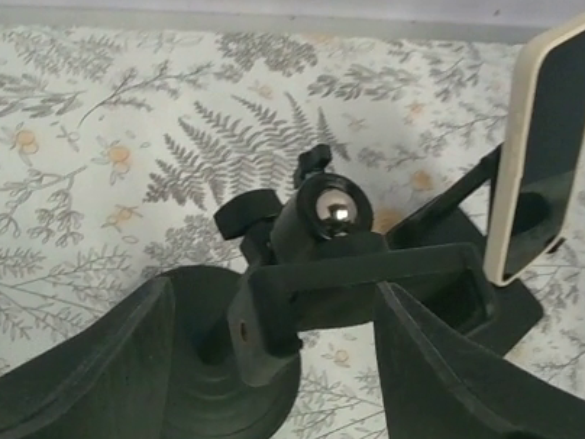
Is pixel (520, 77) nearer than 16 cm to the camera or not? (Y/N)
N
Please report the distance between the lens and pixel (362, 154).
The depth is 47.1 cm.
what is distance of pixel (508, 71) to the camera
57.1 cm.
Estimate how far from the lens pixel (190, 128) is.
About 43.2 cm from the camera.
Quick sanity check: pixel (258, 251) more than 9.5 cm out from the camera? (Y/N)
Y
